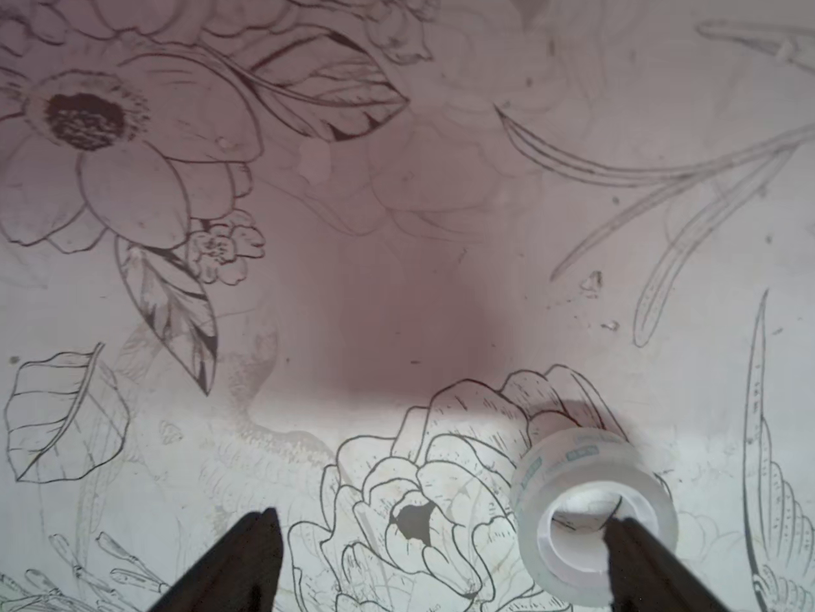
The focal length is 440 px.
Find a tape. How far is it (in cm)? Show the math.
Position in the image: (581, 482)
Opposite edges: (524, 564), (641, 465)
Size in pixels = √((641 − 524)² + (564 − 465)²) = 153 px
Physical size ≈ 4.5 cm
Distance from the camera = focal length × physical size ÷ size in pixels = 440 × 4.5 ÷ 153 = 12.9 cm
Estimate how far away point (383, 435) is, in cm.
14.2
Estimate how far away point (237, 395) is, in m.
0.140
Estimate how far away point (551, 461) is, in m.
0.132
